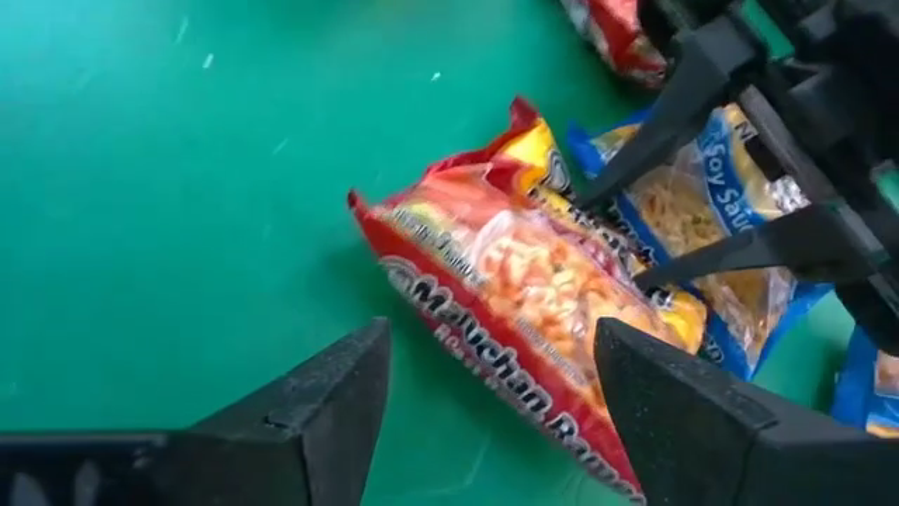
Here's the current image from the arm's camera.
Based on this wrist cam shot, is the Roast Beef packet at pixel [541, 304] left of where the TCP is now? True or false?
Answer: False.
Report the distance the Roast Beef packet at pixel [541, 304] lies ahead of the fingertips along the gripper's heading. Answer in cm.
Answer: Roughly 3.1 cm.
